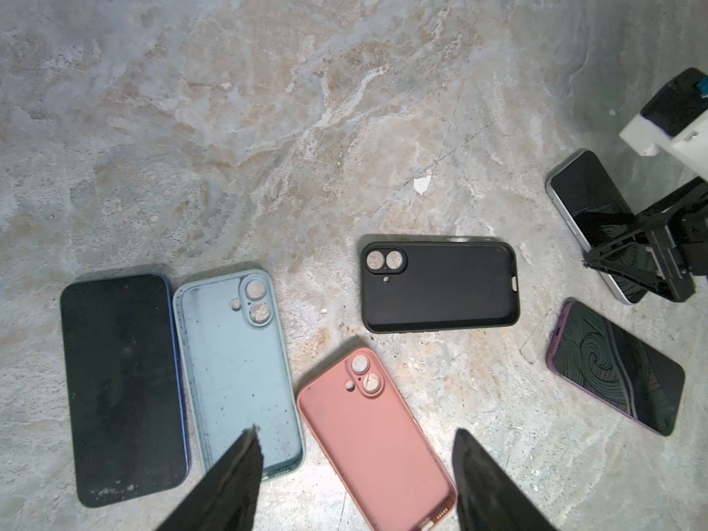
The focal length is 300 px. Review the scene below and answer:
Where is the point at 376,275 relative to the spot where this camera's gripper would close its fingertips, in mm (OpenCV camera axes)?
(21, -45, 169)

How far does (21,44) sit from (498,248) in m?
0.427

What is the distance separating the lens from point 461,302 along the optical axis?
0.275m

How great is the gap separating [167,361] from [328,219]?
16.2 cm

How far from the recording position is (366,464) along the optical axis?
0.242m

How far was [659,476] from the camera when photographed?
29.3 centimetres

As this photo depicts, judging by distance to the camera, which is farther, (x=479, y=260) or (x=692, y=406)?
(x=692, y=406)

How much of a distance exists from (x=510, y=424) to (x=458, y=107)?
0.288 meters

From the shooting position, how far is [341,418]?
24.3 cm

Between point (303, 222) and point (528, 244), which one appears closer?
point (303, 222)

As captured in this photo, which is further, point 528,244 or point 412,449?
point 528,244

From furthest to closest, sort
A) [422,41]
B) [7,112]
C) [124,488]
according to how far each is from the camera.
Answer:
[422,41], [7,112], [124,488]

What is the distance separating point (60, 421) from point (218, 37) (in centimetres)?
30.9

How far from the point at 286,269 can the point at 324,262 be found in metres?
0.032

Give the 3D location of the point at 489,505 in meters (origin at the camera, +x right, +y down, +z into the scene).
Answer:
(0.031, 0.051, 0.066)

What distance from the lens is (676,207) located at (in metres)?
0.231

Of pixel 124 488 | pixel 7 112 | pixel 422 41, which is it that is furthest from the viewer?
pixel 422 41

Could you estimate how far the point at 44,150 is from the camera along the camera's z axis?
8.98 inches

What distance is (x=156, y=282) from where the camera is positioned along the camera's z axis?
221 mm

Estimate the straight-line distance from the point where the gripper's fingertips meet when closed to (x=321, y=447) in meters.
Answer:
0.164

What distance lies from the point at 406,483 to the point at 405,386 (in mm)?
74

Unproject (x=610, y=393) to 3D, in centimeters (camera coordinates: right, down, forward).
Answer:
(24.8, 11.5, 28.4)

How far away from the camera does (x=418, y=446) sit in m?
0.252

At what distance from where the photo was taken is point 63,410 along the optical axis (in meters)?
0.209

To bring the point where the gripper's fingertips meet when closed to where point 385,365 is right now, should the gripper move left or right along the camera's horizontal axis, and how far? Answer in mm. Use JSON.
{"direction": "right", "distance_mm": 28}

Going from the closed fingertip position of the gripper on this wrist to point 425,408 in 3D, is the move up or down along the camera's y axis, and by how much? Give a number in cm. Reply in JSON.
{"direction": "down", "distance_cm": 6.4}

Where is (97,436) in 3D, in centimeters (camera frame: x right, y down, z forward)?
(-18.0, 11.2, 20.5)
